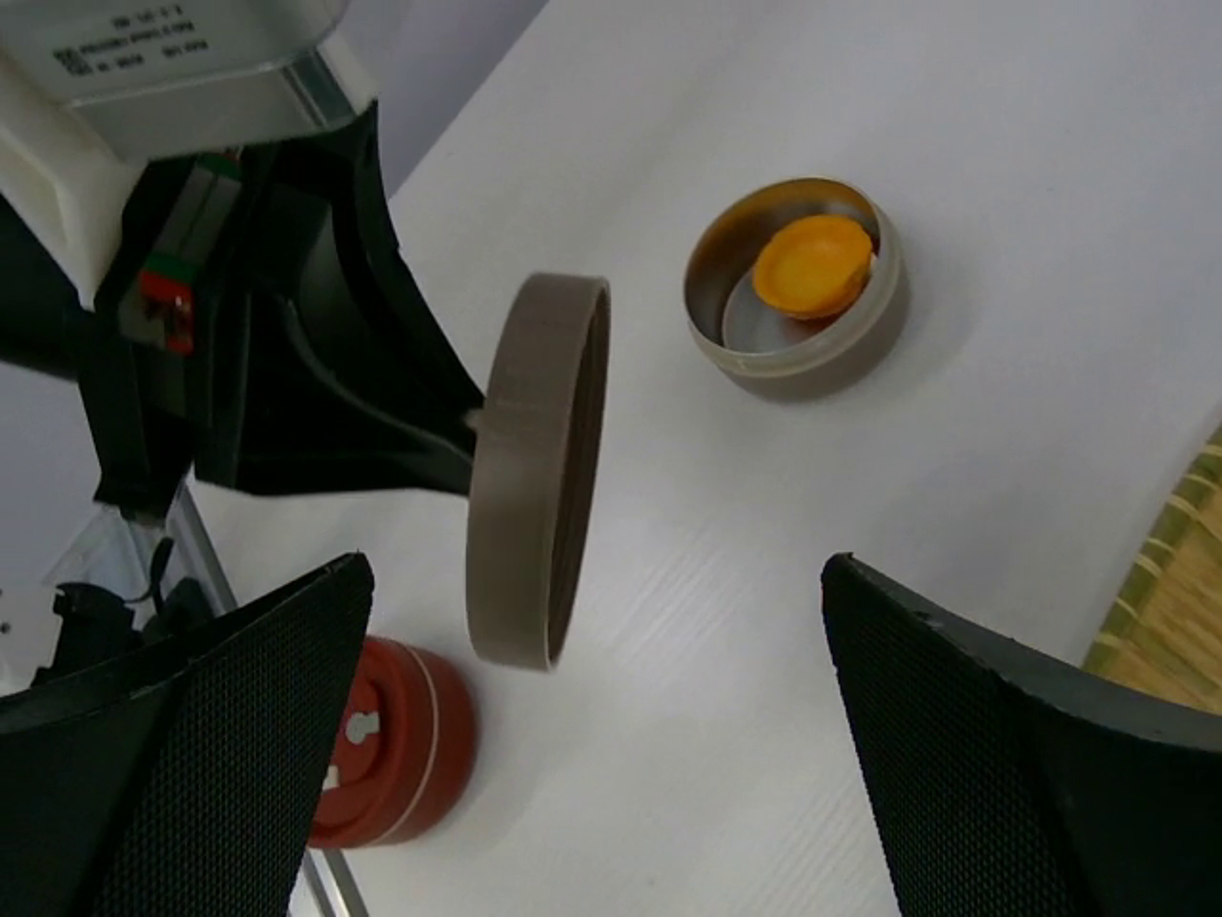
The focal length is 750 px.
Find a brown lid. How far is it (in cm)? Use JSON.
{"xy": [541, 419], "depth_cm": 16.7}
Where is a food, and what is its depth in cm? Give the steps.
Location: (812, 272)
Opposite edges: (787, 313), (842, 217)
Size in the image = sqrt((842 - 787)^2 + (313 - 217)^2) = 111 px
Physical size: about 6.3 cm
Depth = focal length * physical size / size in the image = 750 * 6.3 / 111 = 42.6 cm
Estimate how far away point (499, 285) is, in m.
0.58
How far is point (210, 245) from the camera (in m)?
0.12
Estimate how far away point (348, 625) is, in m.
0.13
